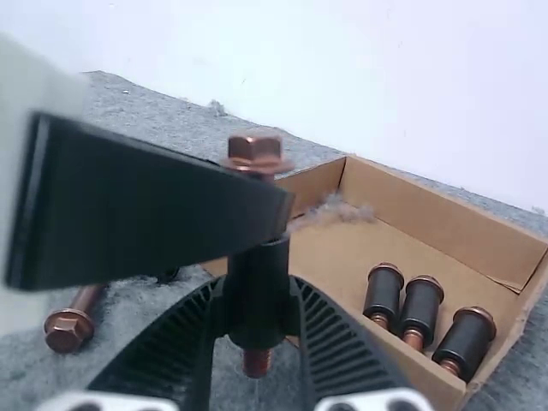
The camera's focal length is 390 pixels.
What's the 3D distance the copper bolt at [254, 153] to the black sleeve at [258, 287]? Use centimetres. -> 4.0 centimetres
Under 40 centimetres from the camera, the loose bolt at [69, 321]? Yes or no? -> yes
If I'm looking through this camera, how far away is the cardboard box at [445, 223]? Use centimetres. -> 30.4 centimetres
